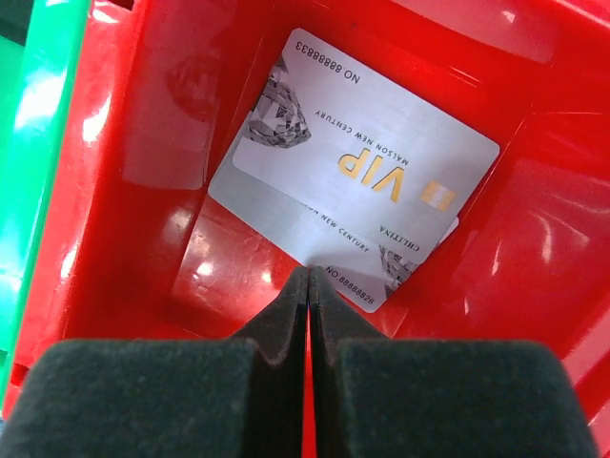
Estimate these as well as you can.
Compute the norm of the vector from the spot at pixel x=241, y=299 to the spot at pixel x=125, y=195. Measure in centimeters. 7.2 cm
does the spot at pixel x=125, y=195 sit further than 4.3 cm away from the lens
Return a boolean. true
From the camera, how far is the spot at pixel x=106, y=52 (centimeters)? 8.6 cm
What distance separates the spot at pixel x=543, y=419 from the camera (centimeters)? 3.0 cm
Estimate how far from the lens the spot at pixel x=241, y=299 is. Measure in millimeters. 162 mm
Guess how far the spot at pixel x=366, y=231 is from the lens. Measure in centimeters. 14.9 cm
